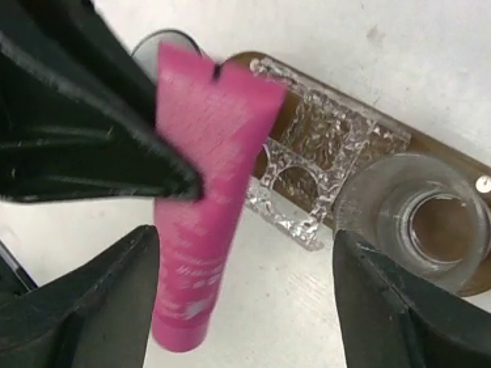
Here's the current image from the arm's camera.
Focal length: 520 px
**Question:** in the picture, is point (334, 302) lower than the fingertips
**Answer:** yes

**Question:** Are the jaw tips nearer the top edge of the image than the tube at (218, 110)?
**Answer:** no

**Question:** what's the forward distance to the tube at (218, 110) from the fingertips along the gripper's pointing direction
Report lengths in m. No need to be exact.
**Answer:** 0.04m

